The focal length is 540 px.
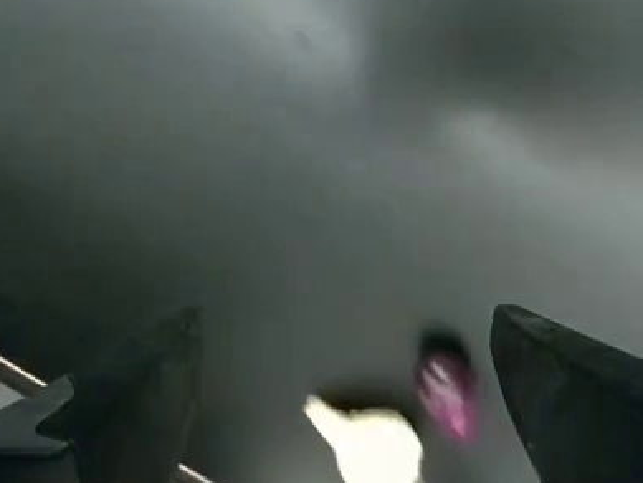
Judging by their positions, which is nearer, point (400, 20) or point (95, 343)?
point (400, 20)

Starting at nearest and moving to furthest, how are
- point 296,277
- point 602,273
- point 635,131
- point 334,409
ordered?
point 635,131
point 602,273
point 296,277
point 334,409

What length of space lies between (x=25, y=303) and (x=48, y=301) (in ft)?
0.065

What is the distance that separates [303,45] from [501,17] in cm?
8.1

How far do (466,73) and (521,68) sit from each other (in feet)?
0.069

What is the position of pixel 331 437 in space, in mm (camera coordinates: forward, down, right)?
(285, 104, 5)

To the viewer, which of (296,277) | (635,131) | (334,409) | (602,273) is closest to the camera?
(635,131)

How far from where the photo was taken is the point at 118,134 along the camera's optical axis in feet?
0.897

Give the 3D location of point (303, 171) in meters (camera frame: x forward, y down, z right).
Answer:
(0.257, -0.033, -0.009)

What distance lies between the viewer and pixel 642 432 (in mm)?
68

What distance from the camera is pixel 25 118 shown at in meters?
0.283

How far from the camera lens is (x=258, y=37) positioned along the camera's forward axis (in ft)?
0.776

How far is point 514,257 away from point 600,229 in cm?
3.7

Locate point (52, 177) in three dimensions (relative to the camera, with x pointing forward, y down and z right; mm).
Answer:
(295, -35, -149)

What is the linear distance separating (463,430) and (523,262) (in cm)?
9.0

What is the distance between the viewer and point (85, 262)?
1.028ft

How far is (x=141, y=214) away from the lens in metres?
0.290

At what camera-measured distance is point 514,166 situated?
0.233 metres

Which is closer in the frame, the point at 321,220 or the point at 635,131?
the point at 635,131

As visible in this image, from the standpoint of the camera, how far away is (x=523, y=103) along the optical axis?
0.727ft

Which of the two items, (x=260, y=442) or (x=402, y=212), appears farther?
(x=260, y=442)

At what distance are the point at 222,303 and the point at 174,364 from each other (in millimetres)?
216

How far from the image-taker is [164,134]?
267mm
